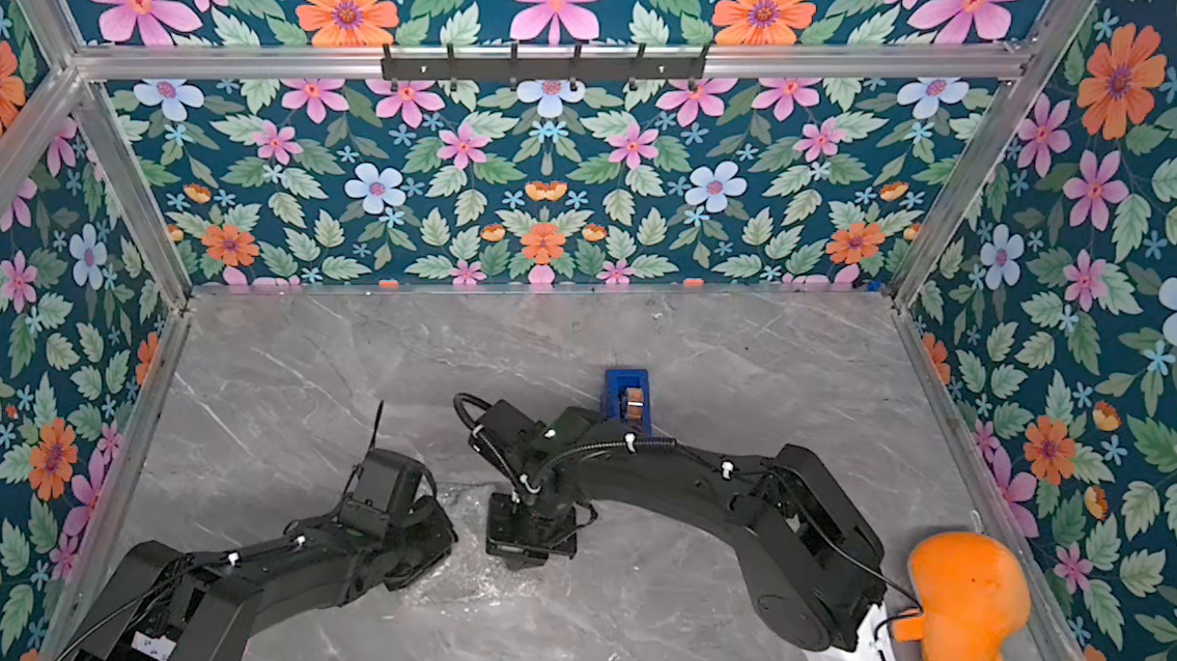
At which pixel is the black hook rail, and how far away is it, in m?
(514, 67), 0.936 m
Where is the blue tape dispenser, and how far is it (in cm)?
(634, 392), 100.8 cm
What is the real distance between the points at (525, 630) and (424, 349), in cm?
45.4
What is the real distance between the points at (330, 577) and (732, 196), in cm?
82.0
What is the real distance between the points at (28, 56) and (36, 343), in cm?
33.9
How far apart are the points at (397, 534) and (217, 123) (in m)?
0.625
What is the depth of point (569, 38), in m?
0.947
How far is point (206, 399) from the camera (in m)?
1.097
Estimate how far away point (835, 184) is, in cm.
111.7
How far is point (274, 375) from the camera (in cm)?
112.1
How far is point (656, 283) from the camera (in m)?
1.250
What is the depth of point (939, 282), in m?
1.194
